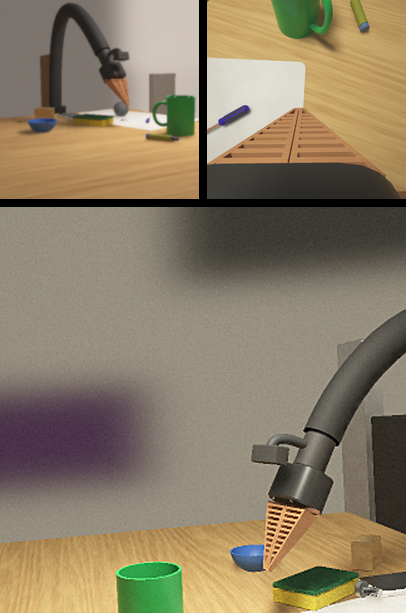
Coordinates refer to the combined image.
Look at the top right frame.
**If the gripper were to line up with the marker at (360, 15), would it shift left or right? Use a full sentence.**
In the photo, the marker at (360, 15) is found to the right of the gripper.

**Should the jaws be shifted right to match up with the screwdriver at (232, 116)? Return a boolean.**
False

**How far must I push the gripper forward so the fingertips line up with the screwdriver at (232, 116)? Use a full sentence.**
The approach-axis offset between the TCP and the screwdriver at (232, 116) is 43 millimetres.

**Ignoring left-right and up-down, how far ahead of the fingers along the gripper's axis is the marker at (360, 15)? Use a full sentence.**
Looking down the gripper's axis, the fingertips are behind the marker at (360, 15) by 132 millimetres.

